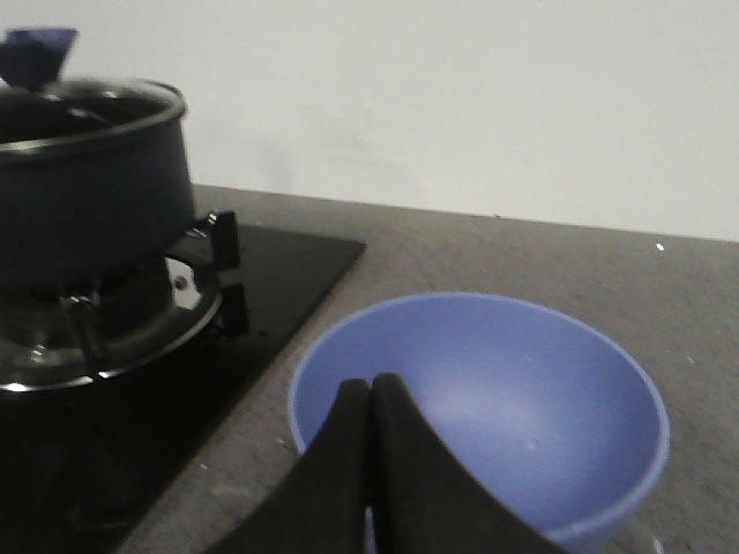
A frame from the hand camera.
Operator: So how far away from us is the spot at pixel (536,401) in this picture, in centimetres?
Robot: Looks like 28.9 centimetres.
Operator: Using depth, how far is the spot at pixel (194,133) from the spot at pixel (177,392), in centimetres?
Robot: Best guess: 38.9 centimetres.
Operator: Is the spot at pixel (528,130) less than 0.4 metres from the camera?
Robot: no
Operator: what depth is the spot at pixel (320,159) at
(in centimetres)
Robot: Its depth is about 61.1 centimetres.
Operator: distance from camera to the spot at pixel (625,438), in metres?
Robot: That's 0.235 metres.
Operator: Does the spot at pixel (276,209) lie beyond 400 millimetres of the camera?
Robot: yes
